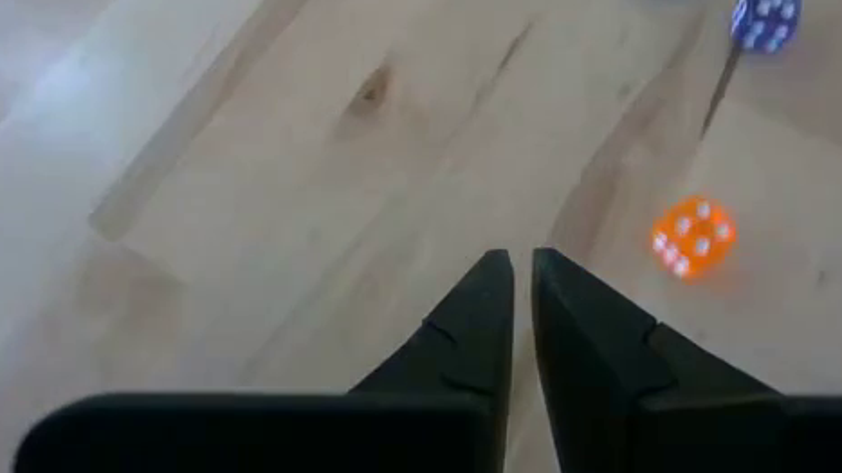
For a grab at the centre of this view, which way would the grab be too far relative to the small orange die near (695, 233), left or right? left
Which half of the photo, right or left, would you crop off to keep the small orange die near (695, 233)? left
